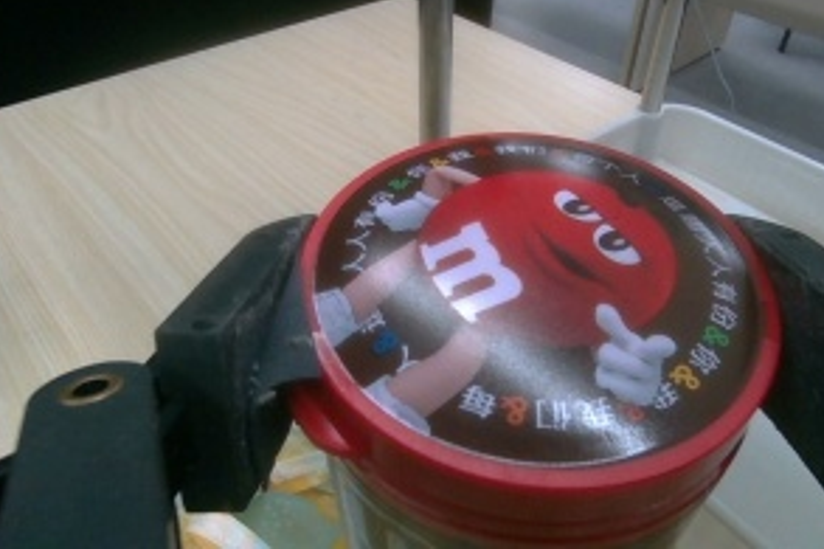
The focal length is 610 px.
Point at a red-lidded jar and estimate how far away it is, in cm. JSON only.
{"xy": [544, 311], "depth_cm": 7.6}
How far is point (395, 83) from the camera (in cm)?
51.9
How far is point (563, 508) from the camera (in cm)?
6.1
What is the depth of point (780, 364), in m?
0.08
